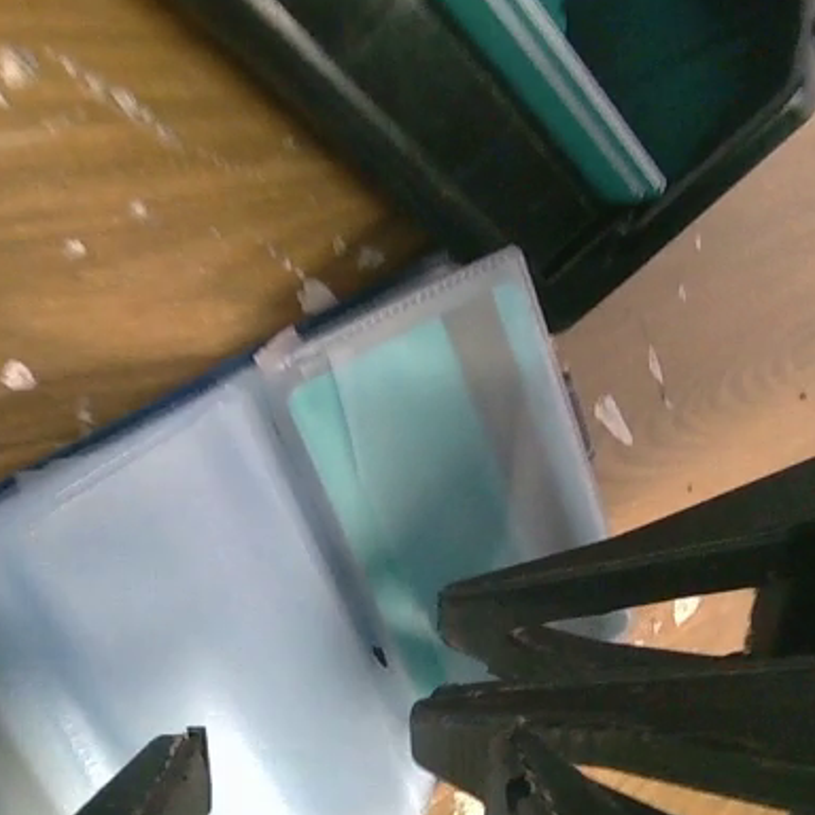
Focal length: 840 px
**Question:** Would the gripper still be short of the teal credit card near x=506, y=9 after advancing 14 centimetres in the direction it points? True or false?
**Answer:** False

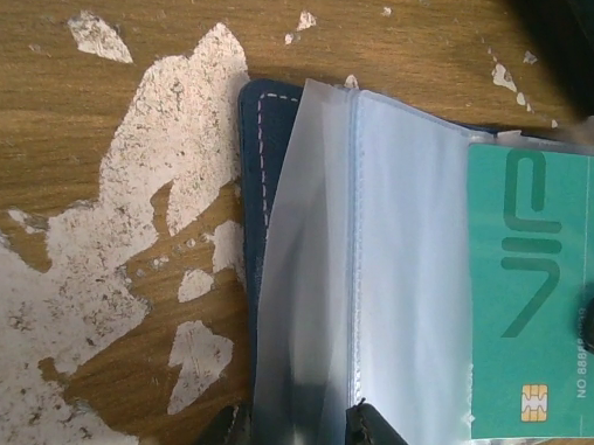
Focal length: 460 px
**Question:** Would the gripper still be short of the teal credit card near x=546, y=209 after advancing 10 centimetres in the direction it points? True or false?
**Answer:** False

